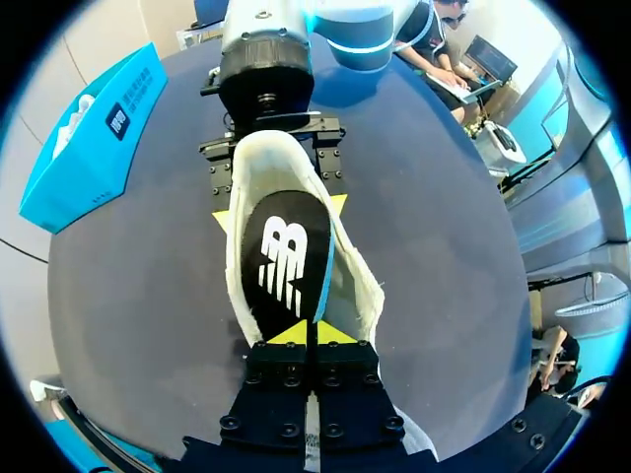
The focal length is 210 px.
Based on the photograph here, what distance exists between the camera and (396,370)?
0.182 metres

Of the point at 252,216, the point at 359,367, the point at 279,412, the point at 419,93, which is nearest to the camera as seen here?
the point at 279,412

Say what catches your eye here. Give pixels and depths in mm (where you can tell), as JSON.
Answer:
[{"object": "black insole", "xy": [286, 261], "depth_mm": 121}, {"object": "shoe", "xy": [358, 288]}]

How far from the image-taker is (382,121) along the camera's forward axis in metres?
0.282

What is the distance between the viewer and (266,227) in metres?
0.129

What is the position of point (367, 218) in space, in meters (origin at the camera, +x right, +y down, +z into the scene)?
(0.060, -0.026, 0.229)

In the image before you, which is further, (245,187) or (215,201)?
(215,201)

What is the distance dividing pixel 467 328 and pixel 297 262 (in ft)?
0.806

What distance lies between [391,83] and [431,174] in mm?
255

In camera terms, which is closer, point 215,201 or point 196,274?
point 215,201

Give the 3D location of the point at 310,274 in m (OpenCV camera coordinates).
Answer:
(-0.002, 0.019, 0.117)

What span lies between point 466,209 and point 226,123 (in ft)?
1.259

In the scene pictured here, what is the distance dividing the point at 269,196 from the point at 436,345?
0.777 ft

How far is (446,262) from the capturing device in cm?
22.1

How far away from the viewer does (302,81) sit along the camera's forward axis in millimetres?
107

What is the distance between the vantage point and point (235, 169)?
0.117 meters

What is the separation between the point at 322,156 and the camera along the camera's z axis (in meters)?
0.173

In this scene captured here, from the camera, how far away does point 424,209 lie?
240mm
